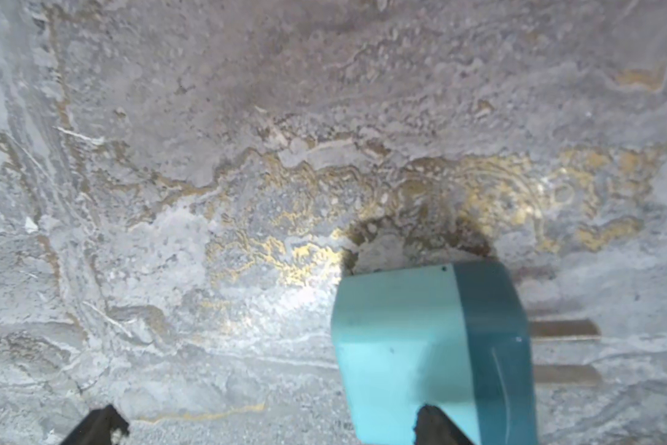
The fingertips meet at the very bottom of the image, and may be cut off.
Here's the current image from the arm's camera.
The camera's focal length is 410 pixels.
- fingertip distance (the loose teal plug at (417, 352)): 3.8 cm
